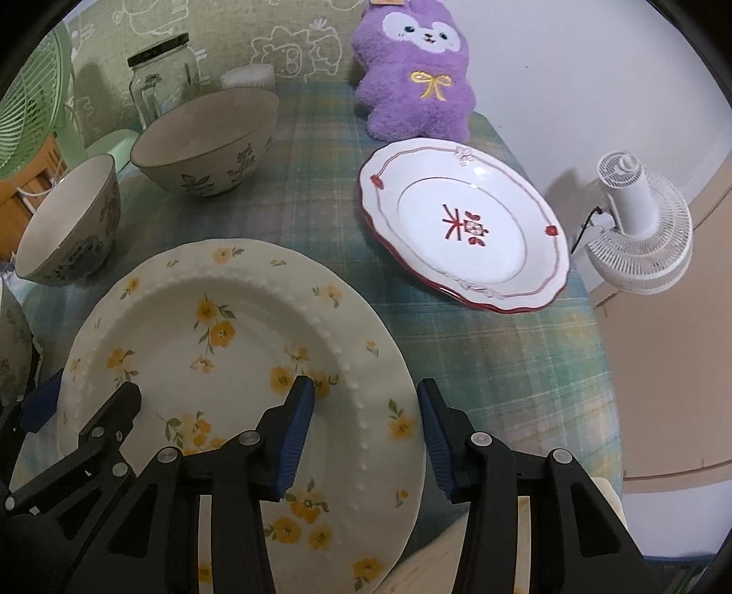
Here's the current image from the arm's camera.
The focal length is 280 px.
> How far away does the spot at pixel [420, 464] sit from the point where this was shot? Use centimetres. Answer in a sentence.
The camera sees the spot at pixel [420, 464] at a depth of 9.3 centimetres.
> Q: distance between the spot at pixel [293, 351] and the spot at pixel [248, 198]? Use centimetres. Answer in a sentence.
The distance separating the spot at pixel [293, 351] and the spot at pixel [248, 198] is roughly 15.1 centimetres.
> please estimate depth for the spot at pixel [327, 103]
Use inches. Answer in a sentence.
Relative to the camera, the spot at pixel [327, 103] sits at a depth of 11.4 inches.
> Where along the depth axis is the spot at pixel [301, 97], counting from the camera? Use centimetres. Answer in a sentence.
The spot at pixel [301, 97] lies at roughly 29.0 centimetres from the camera.
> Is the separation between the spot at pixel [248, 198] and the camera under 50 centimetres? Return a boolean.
true
